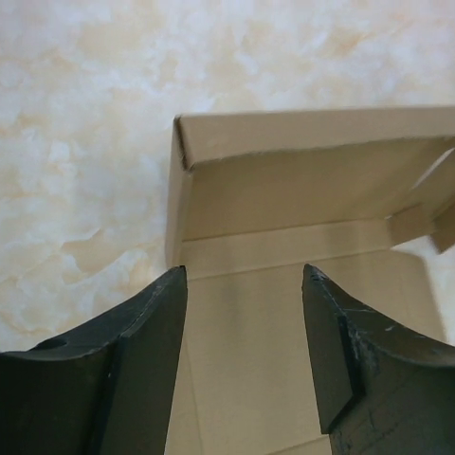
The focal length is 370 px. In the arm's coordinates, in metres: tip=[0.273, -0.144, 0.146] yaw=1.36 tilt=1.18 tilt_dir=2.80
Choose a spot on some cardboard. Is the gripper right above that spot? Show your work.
Cardboard: pixel (277, 191)
Where the gripper would land: (193, 303)
Offset right in the image: about 0.046 m
Offset up in the image: about 0.069 m
Image right, in the arm's axes = (cos(yaw), sin(yaw)) = (cos(1.36), sin(1.36)) = (0.209, 0.978)
Image up, in the arm's axes = (-sin(yaw), cos(yaw)) = (-0.978, 0.209)
Move = offset right * image right + offset up * image up = 0.046 * (0.209, 0.978) + 0.069 * (-0.978, 0.209) = (-0.058, 0.059) m
Target = tip + move = (0.273, -0.144) + (-0.058, 0.059) = (0.215, -0.085) m
Length of the move = sqrt((-0.058)^2 + 0.059^2) = 0.083 m
Lined up (within 0.02 m)? 0.083 >= 0.02, so no
